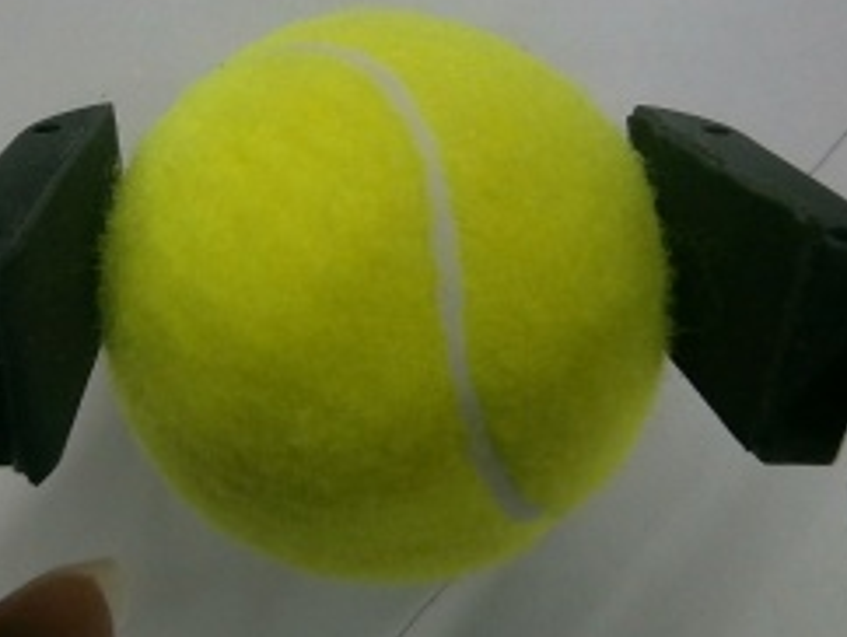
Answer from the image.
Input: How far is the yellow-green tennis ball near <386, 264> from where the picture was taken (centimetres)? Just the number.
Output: 7.7
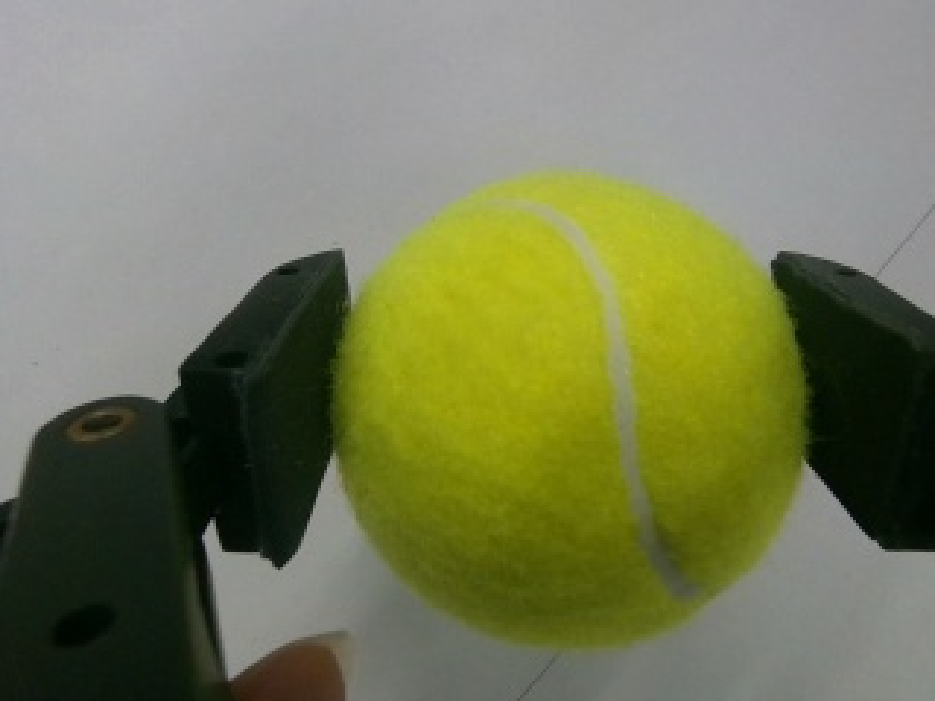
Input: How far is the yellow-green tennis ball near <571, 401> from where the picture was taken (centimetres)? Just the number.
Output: 7.6
